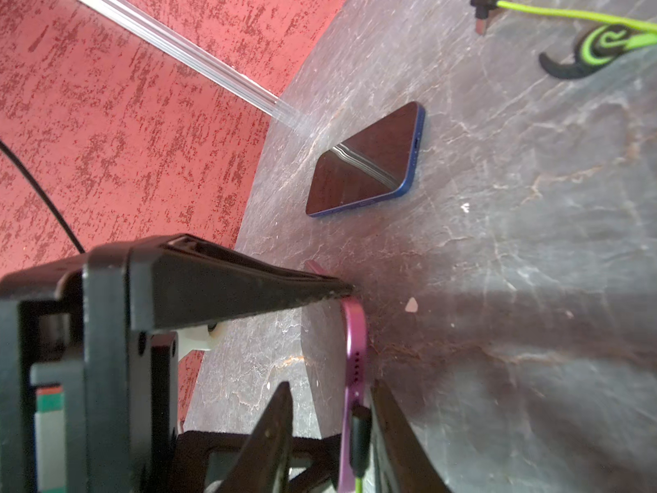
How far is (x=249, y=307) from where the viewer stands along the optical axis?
0.293 ft

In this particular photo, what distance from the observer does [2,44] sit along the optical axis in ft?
1.565

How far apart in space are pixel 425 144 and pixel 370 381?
15.2 cm

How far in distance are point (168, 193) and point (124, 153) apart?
0.345 feet

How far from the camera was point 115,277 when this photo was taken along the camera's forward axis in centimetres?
6.8

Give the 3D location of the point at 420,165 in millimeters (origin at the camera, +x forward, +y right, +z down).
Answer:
(192, 64, -53)

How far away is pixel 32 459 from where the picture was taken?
0.221 ft

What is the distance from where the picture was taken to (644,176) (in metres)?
0.096

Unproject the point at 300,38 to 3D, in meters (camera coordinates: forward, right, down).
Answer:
(0.564, -0.059, -0.402)

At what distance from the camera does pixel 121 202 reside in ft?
1.794

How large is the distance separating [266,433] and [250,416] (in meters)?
0.268

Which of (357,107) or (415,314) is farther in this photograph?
(357,107)

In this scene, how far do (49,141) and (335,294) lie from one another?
0.670 meters

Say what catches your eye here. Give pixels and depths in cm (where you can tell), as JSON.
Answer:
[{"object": "earphone plug", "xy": [360, 426], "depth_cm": 10.1}, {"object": "limp cable", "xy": [357, 484]}]

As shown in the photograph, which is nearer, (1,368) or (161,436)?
(1,368)

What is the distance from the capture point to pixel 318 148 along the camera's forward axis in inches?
14.37

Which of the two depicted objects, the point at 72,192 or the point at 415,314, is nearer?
the point at 415,314

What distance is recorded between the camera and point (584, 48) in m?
0.112
